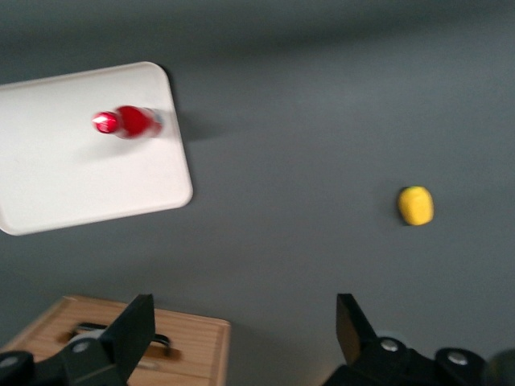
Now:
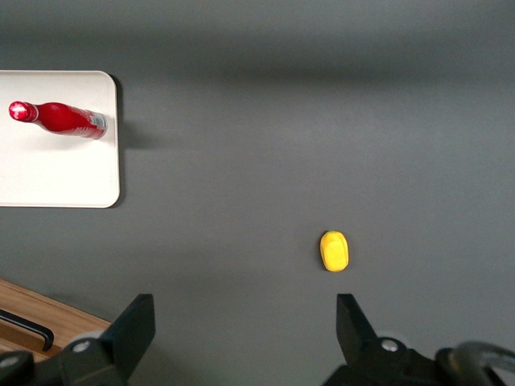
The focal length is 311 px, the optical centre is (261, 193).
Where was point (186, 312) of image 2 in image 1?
[277, 291]
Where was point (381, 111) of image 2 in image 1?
[445, 55]
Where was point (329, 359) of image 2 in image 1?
[417, 306]
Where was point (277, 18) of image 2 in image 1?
out of view
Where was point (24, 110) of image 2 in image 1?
[112, 121]
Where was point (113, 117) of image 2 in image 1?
[169, 109]
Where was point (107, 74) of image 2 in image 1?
[154, 63]
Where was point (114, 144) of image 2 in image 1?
[176, 138]
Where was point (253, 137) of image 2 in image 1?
[320, 106]
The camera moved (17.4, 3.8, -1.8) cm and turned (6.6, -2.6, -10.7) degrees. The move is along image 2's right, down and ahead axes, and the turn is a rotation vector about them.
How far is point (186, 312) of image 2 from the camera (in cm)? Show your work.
In image 1: (277, 291)
Lens distortion: small
With the camera's turn undone = (277, 291) rotated by (-6.6, 2.6, 10.7) degrees = (269, 335)
Disparity in x = 269 - 186 = 83 px
Pixels from centre = 269 - 261 = 8 px
Depth = (focal length * move right - pixels from centre * move ahead) / disparity = (311 * 17.4 - 8 * (-1.8)) / 83 = (5411.4 - (-14.4)) / 83 = 5425.8 / 83 = 65.4 cm
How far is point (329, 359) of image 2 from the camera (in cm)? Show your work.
In image 1: (417, 306)
Lens distortion: small
With the camera's turn undone = (417, 306) rotated by (-6.6, 2.6, 10.7) degrees = (415, 383)
Disparity in x = 415 - 329 = 86 px
Pixels from centre = 415 - 261 = 154 px
Depth = (focal length * move right - pixels from centre * move ahead) / disparity = (311 * 17.4 - 154 * (-1.8)) / 86 = (5411.4 - (-277.2)) / 86 = 5688.6 / 86 = 66.1 cm
